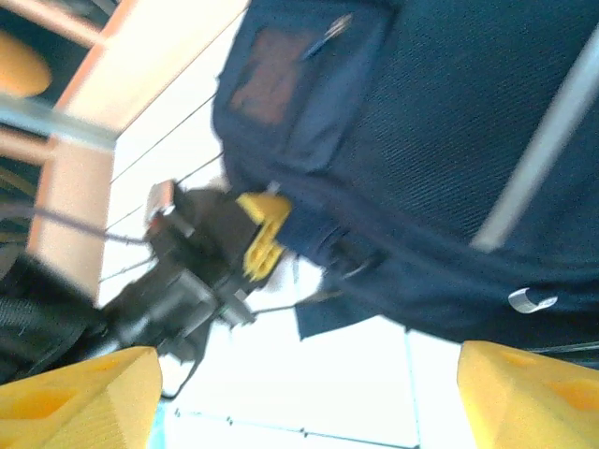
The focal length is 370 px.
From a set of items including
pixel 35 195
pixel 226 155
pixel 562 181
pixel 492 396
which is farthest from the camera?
pixel 35 195

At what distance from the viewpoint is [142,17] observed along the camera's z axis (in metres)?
0.533

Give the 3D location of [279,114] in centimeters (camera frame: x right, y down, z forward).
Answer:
(-1.5, -8.9, 28.9)

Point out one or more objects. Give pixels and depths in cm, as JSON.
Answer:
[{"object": "bag", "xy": [440, 140], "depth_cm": 19.0}]

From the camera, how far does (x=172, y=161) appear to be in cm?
55.8

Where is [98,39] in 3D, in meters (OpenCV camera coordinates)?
(-0.313, -0.295, 0.572)

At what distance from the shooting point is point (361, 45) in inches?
9.43

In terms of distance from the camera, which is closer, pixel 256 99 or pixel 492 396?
pixel 492 396

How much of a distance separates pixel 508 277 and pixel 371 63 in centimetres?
15.0

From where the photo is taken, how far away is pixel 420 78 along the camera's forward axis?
0.202 meters

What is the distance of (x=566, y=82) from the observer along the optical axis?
0.496 feet

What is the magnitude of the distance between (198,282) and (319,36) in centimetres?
19.8

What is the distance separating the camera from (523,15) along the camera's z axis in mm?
168

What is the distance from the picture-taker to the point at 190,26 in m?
0.543

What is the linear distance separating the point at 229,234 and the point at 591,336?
21.1 cm

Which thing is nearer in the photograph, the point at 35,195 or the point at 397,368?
the point at 397,368

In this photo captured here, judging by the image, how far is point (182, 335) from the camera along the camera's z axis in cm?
26.6

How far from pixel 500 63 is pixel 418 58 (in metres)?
0.045
